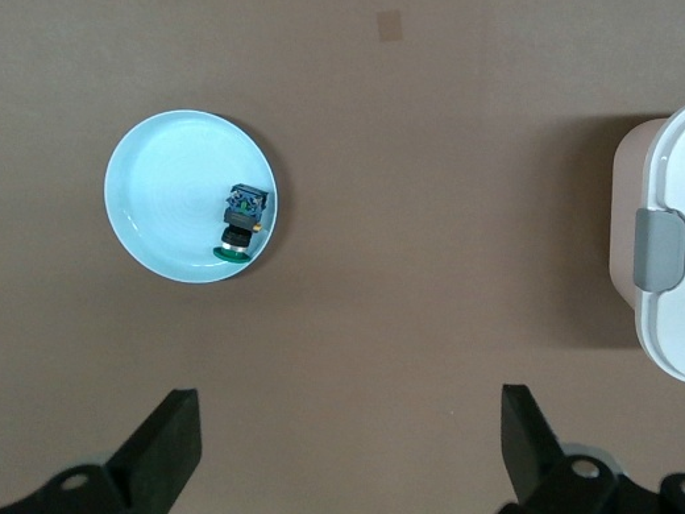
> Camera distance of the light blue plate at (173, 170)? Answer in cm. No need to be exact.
Roughly 55 cm.
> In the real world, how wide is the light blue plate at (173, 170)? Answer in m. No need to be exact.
I'd say 0.18 m.
